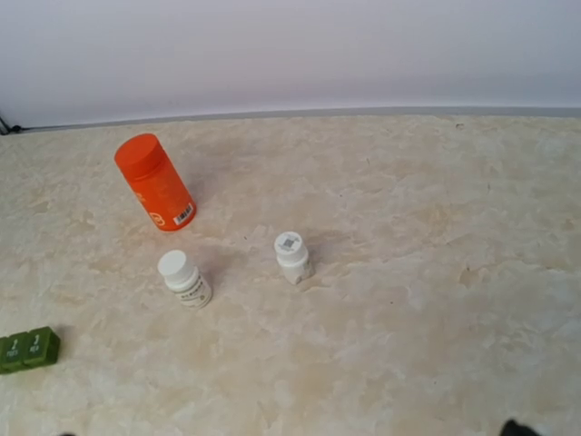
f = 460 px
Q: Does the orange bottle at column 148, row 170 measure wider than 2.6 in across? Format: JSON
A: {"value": false}
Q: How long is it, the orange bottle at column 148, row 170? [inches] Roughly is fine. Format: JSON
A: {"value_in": 5}
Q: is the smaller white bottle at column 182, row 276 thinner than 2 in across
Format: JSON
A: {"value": true}
